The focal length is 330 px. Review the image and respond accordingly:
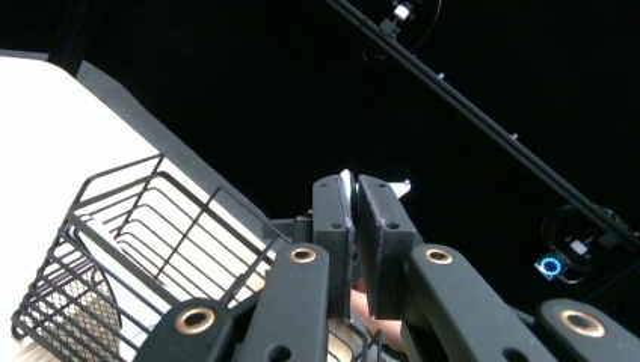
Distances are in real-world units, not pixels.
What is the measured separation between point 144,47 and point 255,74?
1.785 ft

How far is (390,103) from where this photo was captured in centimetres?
116.8

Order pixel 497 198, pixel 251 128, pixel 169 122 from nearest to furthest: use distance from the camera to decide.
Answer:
pixel 497 198
pixel 251 128
pixel 169 122

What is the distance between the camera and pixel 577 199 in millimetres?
1052

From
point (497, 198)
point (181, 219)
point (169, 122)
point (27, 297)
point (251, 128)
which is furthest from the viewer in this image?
point (169, 122)

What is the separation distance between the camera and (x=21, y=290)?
24.6cm

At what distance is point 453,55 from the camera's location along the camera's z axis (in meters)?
1.093

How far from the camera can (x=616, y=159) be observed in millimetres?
1042

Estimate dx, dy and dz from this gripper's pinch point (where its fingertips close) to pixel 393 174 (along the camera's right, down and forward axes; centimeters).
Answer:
(26.6, -3.4, 112.5)

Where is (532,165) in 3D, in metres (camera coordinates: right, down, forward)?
(0.689, -0.053, 1.058)

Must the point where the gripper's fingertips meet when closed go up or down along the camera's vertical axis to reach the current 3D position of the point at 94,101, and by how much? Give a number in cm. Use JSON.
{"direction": "up", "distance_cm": 12.5}

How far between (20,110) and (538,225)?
1365mm

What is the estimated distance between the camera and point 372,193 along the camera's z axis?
97 mm

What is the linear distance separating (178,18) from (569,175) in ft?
5.144

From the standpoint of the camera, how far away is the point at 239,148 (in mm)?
1411

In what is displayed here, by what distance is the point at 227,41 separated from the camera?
1.288 metres

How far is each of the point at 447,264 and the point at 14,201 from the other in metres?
0.378

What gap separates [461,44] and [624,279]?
0.943 meters

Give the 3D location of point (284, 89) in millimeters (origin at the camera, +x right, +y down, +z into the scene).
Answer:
(-139, -357, 1275)

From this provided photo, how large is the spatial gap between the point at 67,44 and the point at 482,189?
1713mm

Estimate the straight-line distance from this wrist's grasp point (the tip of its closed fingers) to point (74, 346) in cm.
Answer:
25.5

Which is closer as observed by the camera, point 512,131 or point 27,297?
point 27,297

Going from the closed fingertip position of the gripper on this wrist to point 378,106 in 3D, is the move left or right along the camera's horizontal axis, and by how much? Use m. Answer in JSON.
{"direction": "right", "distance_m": 0.200}

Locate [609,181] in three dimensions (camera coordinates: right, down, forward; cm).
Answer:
(94.7, 0.1, 106.5)

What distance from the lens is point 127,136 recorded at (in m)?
0.467

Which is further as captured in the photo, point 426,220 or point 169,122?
point 169,122

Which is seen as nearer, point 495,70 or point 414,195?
point 495,70
